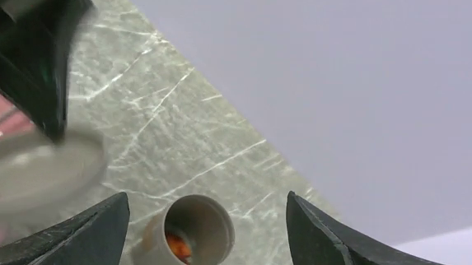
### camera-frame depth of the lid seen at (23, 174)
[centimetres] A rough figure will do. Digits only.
26

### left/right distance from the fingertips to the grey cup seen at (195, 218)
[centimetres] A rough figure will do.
3 to the left

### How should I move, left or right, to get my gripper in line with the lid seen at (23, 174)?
left

